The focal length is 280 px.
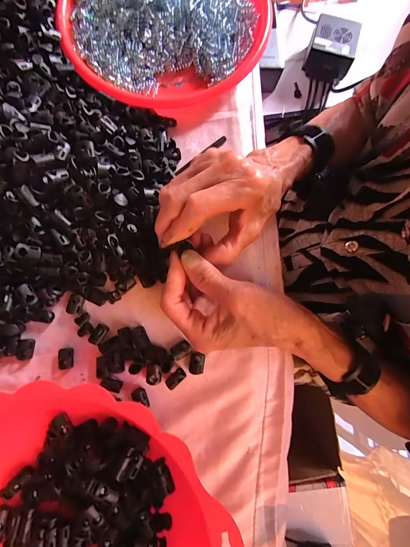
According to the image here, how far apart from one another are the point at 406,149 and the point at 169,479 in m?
0.35

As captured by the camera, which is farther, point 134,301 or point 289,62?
point 289,62

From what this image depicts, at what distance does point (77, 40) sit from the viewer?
1.003 feet

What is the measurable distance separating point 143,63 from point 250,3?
0.14 meters

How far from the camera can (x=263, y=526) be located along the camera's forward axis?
25.9 centimetres

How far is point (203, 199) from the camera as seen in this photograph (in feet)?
0.66

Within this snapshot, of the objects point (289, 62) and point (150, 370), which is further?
point (289, 62)

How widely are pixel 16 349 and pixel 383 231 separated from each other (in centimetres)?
38.3

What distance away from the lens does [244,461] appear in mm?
268

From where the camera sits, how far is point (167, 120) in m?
0.31

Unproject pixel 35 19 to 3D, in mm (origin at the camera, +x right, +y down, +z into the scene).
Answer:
(-182, -273, 304)

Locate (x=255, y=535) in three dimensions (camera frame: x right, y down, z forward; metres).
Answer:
(0.046, 0.238, 0.257)

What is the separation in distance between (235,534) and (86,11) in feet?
1.64

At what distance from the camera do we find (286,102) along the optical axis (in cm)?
49.6

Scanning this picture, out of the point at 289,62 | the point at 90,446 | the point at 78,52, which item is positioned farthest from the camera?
the point at 289,62

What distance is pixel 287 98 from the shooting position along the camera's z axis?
1.648ft

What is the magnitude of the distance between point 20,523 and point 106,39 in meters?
0.47

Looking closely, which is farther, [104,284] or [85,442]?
[104,284]

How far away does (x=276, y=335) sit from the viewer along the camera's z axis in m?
0.22

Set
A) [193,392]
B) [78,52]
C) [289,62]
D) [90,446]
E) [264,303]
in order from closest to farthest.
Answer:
1. [264,303]
2. [90,446]
3. [193,392]
4. [78,52]
5. [289,62]

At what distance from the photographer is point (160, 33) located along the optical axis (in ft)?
0.99

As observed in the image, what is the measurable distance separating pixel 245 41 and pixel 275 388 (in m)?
0.38

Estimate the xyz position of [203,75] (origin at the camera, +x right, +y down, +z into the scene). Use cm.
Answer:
(-0.2, -22.3, 31.8)
